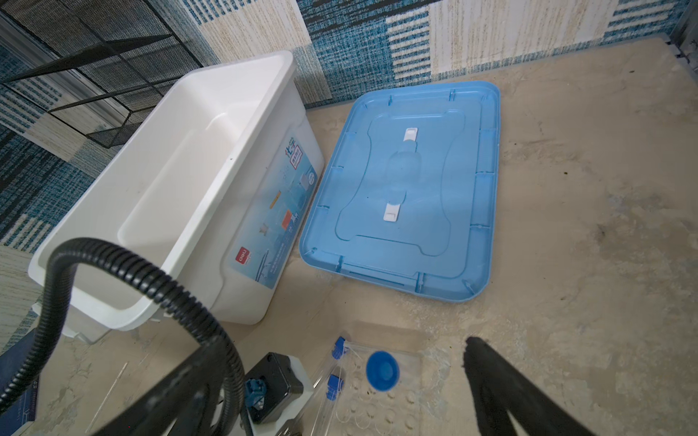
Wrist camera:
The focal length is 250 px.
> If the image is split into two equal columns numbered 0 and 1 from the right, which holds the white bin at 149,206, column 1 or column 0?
column 1
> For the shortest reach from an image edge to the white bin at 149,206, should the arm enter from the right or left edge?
left
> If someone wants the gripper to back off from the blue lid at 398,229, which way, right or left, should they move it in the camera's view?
left
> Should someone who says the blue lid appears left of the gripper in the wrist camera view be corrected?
yes
